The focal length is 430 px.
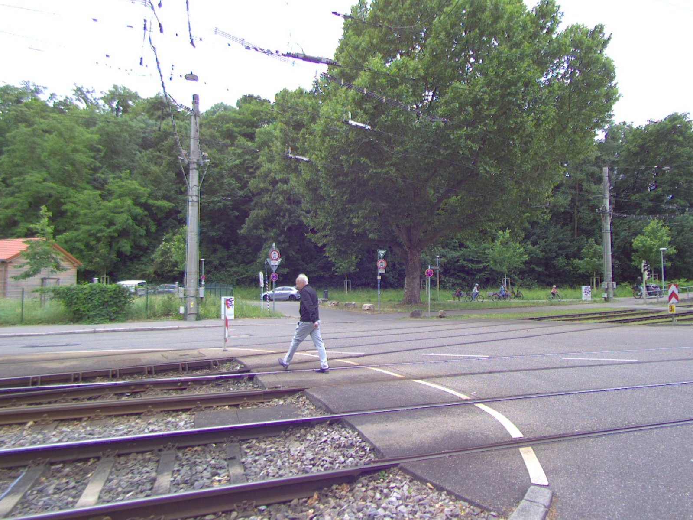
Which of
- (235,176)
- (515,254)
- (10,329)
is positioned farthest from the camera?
(235,176)

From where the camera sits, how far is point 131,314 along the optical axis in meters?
20.6

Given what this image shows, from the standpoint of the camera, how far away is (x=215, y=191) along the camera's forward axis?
4869 cm

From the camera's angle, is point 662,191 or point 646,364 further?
point 662,191

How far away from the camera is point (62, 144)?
52.9m

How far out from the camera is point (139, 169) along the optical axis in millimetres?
60340

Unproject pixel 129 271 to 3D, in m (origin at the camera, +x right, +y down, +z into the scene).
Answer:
(-25.77, 1.36, 50.72)

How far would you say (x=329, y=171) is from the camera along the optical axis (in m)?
24.6

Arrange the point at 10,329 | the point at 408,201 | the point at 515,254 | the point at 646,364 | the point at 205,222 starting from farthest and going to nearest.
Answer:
the point at 205,222 → the point at 515,254 → the point at 408,201 → the point at 10,329 → the point at 646,364

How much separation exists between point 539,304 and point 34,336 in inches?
1104

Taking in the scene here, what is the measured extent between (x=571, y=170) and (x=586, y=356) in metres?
44.4

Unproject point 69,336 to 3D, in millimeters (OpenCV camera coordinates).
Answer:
(-8636, 2285, 13260)

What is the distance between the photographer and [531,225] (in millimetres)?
51302

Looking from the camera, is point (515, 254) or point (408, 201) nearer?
point (408, 201)

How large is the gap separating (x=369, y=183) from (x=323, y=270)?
27.4 metres

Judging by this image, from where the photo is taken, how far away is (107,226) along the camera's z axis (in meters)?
48.2

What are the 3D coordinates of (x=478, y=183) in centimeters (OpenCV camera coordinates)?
(898, -504, 2909)

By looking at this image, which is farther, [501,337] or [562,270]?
[562,270]

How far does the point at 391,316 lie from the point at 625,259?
124 ft

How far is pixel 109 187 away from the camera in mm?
56131

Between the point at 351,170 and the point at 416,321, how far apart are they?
9.51m

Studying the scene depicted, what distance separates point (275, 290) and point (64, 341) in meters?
30.6

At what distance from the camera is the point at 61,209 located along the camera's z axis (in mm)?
57592
